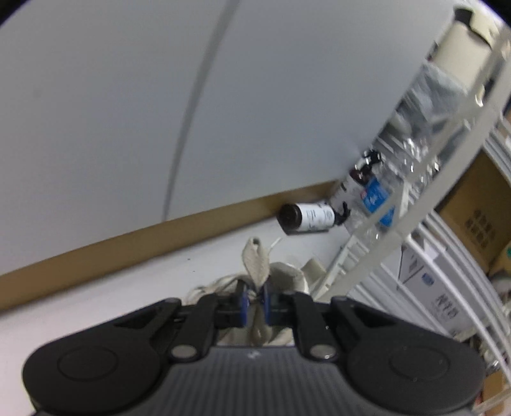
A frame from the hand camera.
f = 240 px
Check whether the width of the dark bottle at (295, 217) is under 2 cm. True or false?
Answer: False.
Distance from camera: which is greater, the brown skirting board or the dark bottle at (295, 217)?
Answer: dark bottle
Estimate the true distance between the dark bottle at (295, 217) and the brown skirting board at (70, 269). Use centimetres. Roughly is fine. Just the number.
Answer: 38
